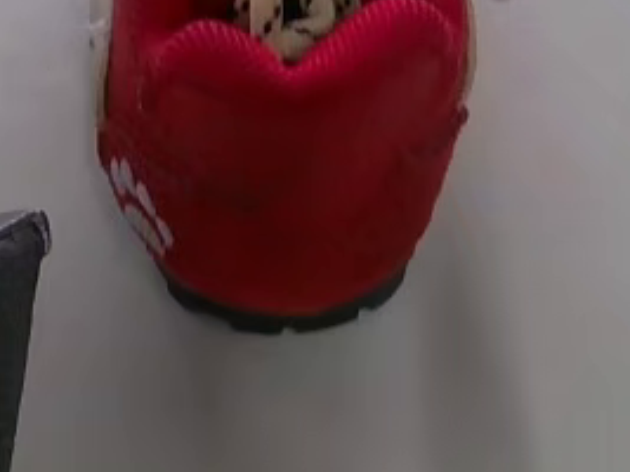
red shoe position in the image: (274,83)
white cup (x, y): not in frame
viewer distance to the spot at (541,315): 15.8 cm
depth reading for the spot at (449,123): 12.9 cm
